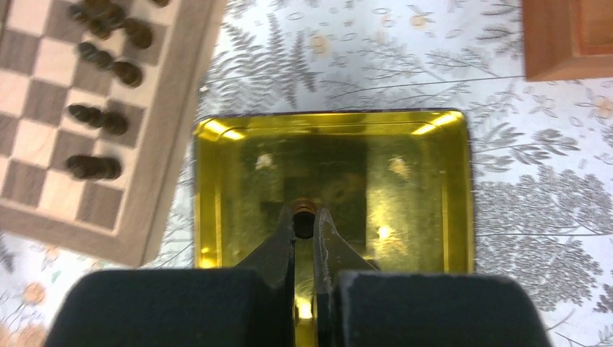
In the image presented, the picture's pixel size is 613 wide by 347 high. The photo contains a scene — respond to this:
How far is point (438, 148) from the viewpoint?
23.1 cm

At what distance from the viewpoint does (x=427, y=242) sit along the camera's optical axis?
0.763 feet

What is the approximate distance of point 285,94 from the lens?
0.243m

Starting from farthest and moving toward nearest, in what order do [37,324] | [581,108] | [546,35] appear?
[37,324] → [581,108] → [546,35]

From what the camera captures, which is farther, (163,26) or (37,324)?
(37,324)

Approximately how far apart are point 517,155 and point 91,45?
294 millimetres

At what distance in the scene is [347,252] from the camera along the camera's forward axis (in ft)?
0.293

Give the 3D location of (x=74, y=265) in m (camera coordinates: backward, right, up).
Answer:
(-0.251, -0.191, -0.072)

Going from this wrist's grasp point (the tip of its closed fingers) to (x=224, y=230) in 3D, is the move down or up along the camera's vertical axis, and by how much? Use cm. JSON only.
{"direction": "down", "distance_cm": 2.3}

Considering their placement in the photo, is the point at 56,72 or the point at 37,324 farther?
the point at 37,324

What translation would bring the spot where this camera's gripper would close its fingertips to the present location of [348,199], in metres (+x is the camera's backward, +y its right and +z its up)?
(-0.086, 0.030, 0.002)

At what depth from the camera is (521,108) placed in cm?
23.4

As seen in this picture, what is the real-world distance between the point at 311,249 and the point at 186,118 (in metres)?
0.178

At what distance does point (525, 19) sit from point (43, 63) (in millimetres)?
357

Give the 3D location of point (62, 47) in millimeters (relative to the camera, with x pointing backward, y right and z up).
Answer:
(-226, -181, 95)

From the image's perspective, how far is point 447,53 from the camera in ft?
0.777

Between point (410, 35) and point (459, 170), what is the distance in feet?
0.364

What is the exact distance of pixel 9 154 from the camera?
0.227m

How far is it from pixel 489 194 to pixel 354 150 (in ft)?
0.351

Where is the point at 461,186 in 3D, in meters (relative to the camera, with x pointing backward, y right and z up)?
(-0.204, 0.100, -0.006)

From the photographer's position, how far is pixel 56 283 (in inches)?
9.92

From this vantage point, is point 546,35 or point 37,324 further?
point 37,324

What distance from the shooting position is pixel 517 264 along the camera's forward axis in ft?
0.765

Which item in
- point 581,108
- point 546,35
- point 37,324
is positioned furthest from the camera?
point 37,324

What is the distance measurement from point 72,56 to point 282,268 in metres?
0.249

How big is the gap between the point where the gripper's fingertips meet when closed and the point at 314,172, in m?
0.090

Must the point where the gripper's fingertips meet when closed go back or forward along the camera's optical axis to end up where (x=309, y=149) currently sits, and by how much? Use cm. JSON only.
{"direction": "forward", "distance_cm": 8.7}
